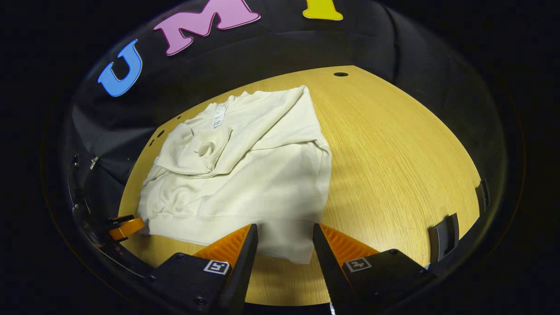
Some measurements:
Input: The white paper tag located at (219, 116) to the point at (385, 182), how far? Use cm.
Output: 46.8 cm.
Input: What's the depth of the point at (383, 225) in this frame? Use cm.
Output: 13.1 cm.
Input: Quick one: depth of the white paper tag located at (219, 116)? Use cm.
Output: 42.6 cm.
